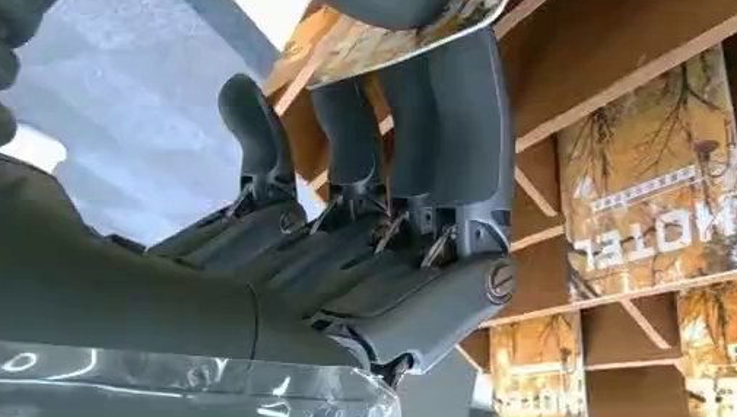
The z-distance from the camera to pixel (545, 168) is 216 millimeters.
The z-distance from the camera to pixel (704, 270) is 148 millimeters.
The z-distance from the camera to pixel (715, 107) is 150 millimeters.
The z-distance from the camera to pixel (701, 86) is 155 millimeters.
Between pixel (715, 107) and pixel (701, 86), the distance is 8 millimeters.
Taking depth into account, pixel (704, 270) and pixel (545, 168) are 77 millimeters apart.
